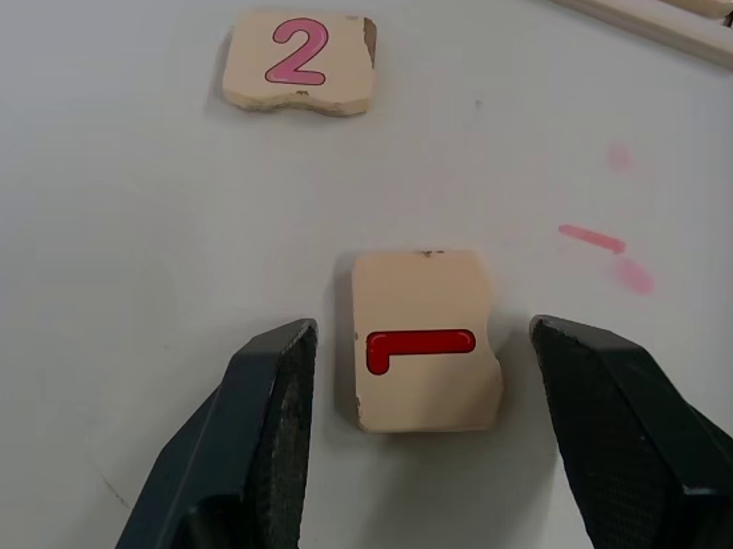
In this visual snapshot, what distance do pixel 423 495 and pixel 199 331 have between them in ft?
0.171

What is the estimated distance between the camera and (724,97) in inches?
5.00

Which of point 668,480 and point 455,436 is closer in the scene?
point 668,480

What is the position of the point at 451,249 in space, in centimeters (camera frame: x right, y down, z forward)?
(1.8, -0.5, 11.0)

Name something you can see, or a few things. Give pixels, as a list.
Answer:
- smooth matt table (111, 201)

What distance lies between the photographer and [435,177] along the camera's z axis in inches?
4.59

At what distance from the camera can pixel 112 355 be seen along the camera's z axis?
0.330 feet

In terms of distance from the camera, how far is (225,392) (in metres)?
0.069

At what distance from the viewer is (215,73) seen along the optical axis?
0.125 m

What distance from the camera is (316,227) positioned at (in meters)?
0.112

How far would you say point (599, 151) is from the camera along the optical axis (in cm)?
12.1

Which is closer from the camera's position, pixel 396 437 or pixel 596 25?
pixel 396 437

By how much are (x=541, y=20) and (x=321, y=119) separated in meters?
0.065

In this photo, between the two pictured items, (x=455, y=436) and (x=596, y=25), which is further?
(x=596, y=25)

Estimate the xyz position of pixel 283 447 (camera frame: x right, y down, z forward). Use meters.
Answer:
(-0.011, 0.023, 0.069)

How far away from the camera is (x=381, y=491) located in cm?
9.3

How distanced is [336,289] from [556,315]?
0.045 metres

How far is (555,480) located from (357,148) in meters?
0.079
